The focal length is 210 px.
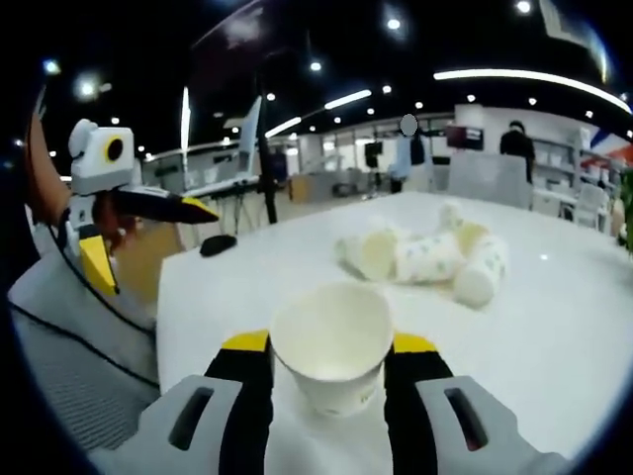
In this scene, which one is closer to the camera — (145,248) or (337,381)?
(337,381)

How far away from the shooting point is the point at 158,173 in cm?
450.5

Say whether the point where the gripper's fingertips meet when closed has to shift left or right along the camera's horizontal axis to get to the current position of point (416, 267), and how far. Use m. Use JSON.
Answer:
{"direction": "right", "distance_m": 0.099}

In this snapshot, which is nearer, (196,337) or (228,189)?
(196,337)

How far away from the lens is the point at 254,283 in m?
0.303

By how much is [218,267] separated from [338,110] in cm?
596.7

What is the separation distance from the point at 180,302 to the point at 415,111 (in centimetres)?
601.7

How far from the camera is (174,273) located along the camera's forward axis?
345 millimetres

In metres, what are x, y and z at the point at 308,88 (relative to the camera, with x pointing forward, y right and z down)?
(3.621, -0.396, -3.265)

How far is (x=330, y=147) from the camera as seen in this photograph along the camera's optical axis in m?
5.461

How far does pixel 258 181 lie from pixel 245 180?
0.172 feet

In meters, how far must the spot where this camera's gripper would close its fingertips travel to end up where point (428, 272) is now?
0.157

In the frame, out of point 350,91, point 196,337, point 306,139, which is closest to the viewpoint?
point 196,337

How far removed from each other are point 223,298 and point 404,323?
0.239 meters

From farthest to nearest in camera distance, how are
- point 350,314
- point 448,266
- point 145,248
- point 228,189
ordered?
point 145,248 → point 228,189 → point 448,266 → point 350,314

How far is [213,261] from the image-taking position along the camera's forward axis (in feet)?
1.284

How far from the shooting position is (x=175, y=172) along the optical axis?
4.780 meters

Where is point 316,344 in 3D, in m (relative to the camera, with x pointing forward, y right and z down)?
(0.090, -0.005, 0.049)

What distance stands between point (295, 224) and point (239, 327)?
431 millimetres

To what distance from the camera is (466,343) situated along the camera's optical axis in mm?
151

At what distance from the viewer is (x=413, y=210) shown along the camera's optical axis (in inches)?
26.82

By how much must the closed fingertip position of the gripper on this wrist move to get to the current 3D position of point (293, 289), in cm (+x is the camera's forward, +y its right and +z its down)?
(15.6, -5.7, 1.2)

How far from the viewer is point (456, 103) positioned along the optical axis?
141.55 inches

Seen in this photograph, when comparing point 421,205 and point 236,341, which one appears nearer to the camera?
point 236,341

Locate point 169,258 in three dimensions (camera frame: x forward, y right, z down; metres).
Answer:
(0.422, -0.398, 0.045)

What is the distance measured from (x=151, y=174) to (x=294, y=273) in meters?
6.861

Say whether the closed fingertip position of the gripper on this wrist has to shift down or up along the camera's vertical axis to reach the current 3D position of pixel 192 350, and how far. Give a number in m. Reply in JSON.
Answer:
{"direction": "down", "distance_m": 0.062}
